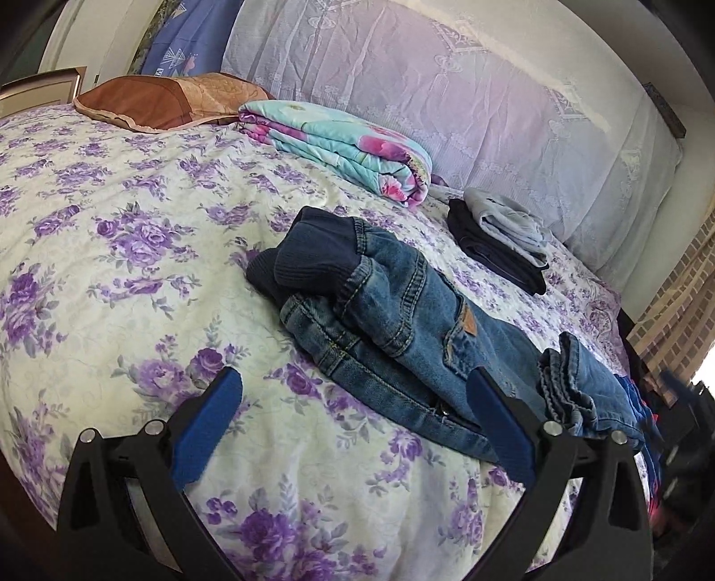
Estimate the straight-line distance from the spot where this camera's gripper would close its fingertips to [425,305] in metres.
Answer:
0.052

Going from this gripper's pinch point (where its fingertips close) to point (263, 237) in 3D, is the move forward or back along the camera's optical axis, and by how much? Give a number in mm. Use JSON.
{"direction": "forward", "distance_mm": 77}

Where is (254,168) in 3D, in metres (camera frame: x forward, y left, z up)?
(0.329, 0.136, 0.172)

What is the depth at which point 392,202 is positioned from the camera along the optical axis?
0.495 meters

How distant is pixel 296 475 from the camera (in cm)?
8.4

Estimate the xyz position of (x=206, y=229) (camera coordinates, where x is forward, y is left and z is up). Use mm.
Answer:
(180, 110, 48)

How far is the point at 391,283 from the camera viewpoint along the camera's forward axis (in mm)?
151

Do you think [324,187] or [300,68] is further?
[300,68]

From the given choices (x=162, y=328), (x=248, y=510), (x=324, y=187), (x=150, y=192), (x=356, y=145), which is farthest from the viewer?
(x=356, y=145)

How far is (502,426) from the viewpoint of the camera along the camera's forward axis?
0.077 meters

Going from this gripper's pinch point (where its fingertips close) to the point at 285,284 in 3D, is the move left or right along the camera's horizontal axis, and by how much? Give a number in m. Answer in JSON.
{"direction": "left", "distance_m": 0.034}

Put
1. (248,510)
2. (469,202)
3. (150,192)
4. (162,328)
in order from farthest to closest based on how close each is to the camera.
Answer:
(469,202), (150,192), (162,328), (248,510)

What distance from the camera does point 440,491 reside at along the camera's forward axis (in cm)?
10.2

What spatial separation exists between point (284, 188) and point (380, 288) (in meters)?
0.263

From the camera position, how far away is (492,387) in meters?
0.091

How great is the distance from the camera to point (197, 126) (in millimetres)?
385

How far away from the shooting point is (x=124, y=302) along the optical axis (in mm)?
99

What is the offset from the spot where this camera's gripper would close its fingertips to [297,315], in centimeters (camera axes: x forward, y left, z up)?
(0.4, 2.8, 2.4)

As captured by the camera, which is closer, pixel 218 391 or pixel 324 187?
pixel 218 391

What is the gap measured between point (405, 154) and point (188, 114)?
435 millimetres

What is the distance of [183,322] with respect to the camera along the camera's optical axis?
11.3 centimetres

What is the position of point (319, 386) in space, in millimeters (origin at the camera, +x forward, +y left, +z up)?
(123, 16, -43)

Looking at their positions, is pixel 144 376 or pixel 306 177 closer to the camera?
pixel 144 376

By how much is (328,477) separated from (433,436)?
0.063 meters

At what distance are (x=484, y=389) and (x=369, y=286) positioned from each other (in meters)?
0.066

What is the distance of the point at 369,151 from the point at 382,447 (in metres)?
0.509

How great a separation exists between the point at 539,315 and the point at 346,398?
50.7 cm
